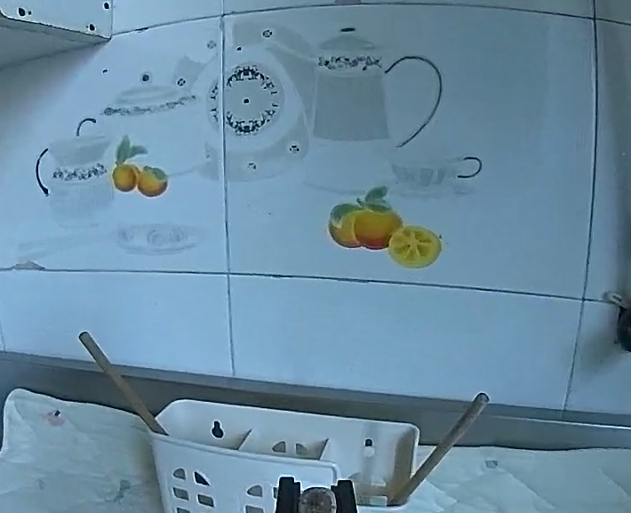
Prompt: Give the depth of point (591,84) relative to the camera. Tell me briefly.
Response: The camera sees point (591,84) at a depth of 41.1 cm.

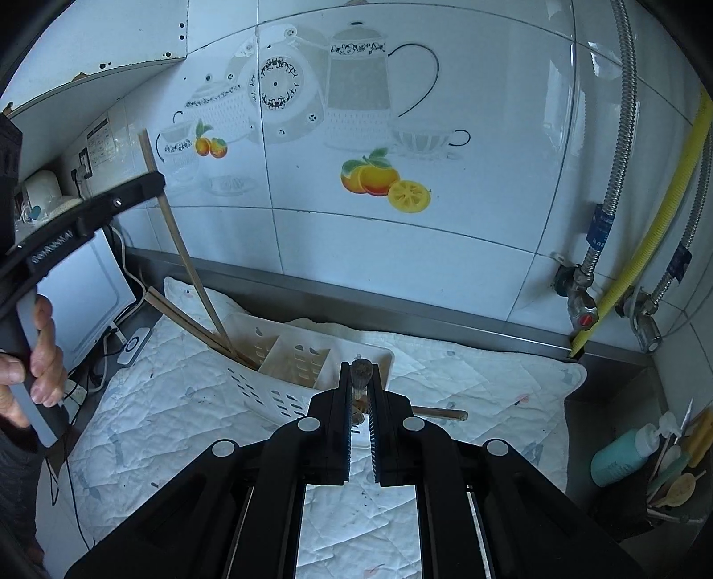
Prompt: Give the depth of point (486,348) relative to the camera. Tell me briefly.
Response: The camera sees point (486,348) at a depth of 33.8 cm.

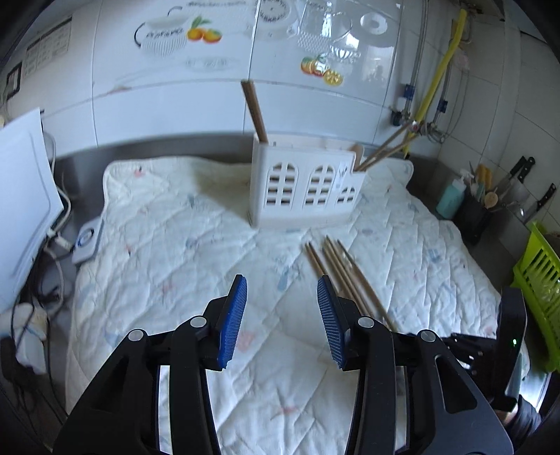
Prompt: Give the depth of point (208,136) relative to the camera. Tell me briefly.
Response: The camera sees point (208,136) at a depth of 37.2 cm.

